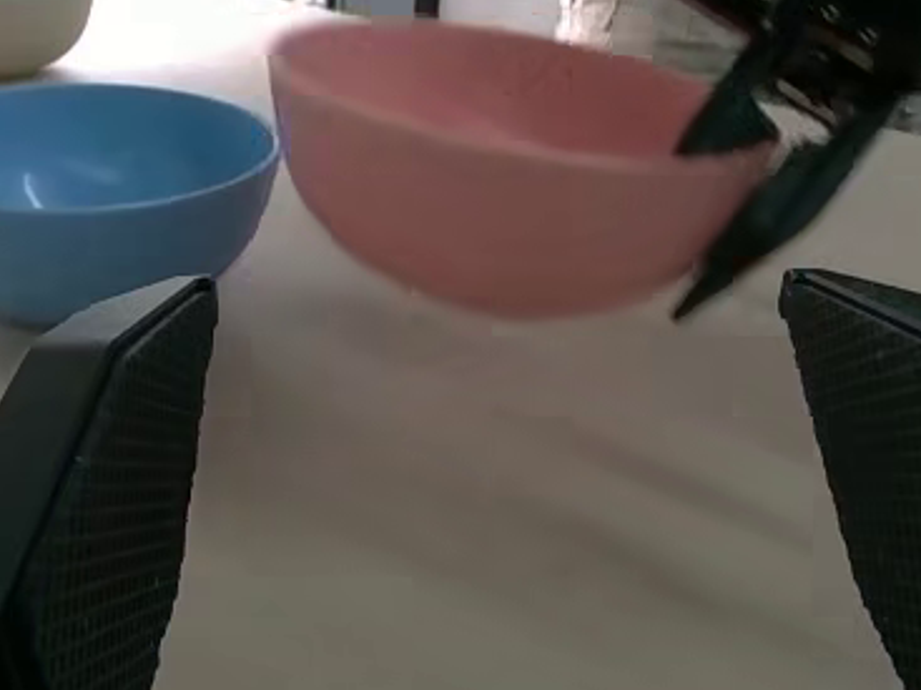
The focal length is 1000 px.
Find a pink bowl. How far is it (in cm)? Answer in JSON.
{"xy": [498, 166], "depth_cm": 22.1}
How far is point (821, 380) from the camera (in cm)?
9.7
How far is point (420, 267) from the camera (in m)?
0.251
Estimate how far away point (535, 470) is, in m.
0.267
